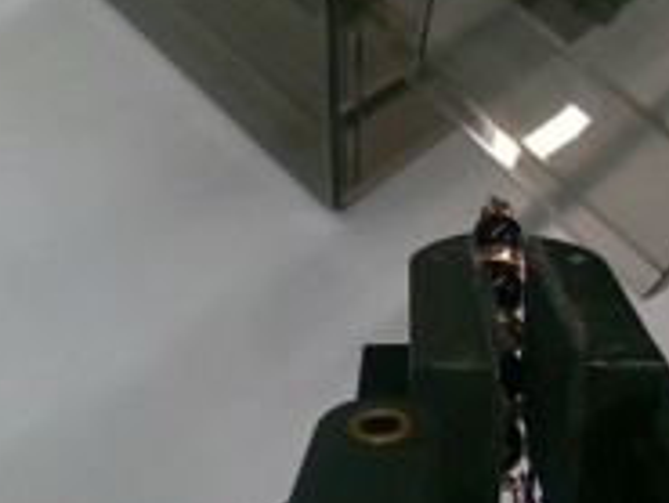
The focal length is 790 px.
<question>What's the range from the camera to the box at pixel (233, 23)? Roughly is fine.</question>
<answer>20 centimeters.</answer>
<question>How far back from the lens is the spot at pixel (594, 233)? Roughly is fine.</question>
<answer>14 centimeters.</answer>
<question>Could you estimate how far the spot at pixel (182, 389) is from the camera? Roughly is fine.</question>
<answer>20 centimeters.</answer>
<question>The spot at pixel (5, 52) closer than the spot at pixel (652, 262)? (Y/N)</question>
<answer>N.</answer>
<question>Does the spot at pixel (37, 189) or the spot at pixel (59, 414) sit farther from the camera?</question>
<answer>The spot at pixel (37, 189).</answer>
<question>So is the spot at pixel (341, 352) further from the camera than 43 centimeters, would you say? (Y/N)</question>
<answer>N.</answer>
